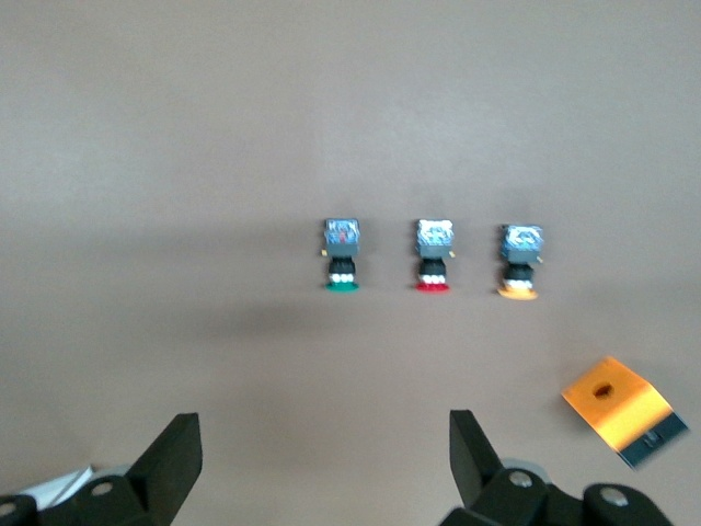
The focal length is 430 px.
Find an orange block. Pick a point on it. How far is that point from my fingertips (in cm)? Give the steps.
Where the fingertips would meet: pixel (325, 419), depth ≈ 16.4 cm
Orange block: pixel (619, 412), depth ≈ 42.0 cm
Forward = object depth − fingertip depth = 42.0 − 16.4 = 25.6 cm
Right of the fingertips ≈ 27.7 cm
Down from the fingertips ≈ 8.8 cm
Total distance = √(forward² + right² + down²) = √(25.6² + 27.7² + 8.8²) = 38.7 cm
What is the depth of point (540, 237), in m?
0.433
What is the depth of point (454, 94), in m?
0.434
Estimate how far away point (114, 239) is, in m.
0.473
